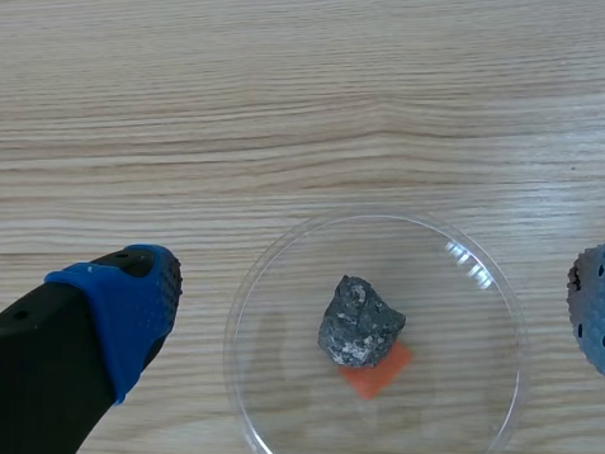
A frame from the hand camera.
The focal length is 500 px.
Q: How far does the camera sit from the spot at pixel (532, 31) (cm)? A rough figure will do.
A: 18 centimetres
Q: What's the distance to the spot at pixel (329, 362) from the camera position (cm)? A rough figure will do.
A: 16 centimetres
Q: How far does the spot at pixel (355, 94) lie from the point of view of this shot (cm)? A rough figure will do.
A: 19 centimetres
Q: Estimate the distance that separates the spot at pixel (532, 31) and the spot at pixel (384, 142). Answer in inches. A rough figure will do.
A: 3 inches
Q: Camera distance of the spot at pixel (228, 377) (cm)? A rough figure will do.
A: 17 centimetres
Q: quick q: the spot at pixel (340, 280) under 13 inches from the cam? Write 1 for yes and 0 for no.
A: 1
